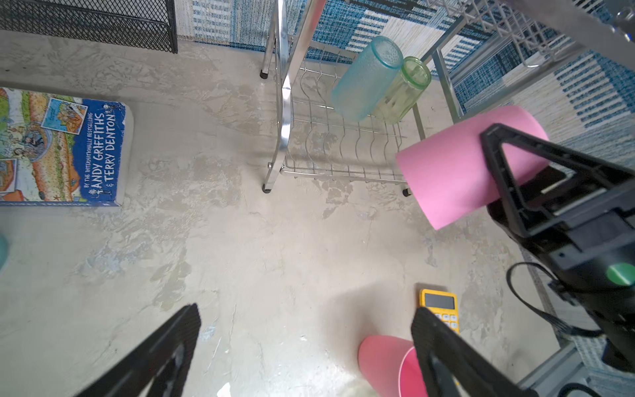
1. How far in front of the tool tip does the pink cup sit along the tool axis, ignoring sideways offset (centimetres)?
About 11.8 cm.
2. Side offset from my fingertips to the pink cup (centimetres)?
Roughly 13.1 cm to the right.
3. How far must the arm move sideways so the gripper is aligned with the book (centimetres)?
Roughly 29.7 cm to the left for the book.
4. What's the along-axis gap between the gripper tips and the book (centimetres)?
About 21.1 cm along the axis.
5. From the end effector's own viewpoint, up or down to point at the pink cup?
In the picture, up.
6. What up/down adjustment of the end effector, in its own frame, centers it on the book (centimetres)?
1.1 cm up relative to the gripper axis.
